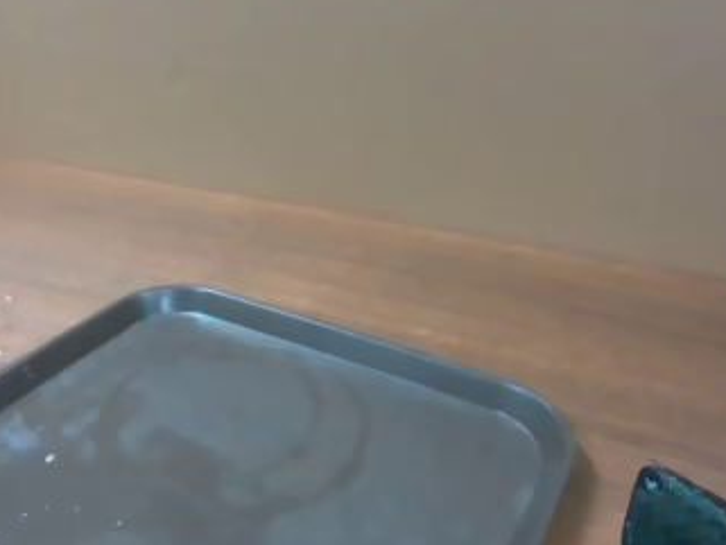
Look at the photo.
Who is nearer to the camera, pixel (329,166) or pixel (591,107)? Answer in a sentence.
Checking pixel (329,166) against pixel (591,107), the one with less depth is pixel (591,107).
Which object has the greater depth, pixel (661,182) or pixel (44,324)? Answer in a sentence.
Looking at pixel (661,182) and pixel (44,324), the one further back is pixel (661,182).
Estimate the distance between the camera and pixel (125,308). A rough figure will do. Answer in a sentence.
The depth of pixel (125,308) is 488 millimeters.
Tell me how far it is between pixel (591,107) and pixel (44,324). A rough figure will do. Answer in a sentence.
A string stretched from pixel (591,107) to pixel (44,324) would measure 432 millimeters.
